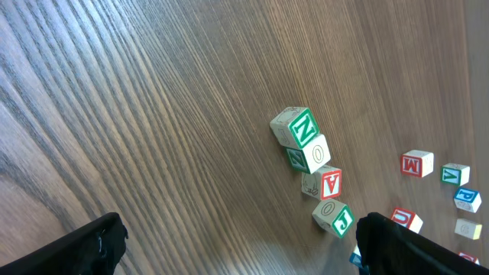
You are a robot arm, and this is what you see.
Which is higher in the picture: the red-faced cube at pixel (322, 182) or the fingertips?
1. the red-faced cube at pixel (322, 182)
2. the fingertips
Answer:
1
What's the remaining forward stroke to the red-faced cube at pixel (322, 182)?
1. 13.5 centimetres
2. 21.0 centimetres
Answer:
1
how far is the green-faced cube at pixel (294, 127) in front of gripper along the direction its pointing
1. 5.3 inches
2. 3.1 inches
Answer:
1
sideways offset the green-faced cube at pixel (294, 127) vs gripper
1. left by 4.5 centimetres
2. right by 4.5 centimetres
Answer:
2
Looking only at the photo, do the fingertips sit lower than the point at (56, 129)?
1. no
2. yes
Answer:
2
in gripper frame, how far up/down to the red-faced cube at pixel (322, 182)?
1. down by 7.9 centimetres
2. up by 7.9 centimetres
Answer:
1
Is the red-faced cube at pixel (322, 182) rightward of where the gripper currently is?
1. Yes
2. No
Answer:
1
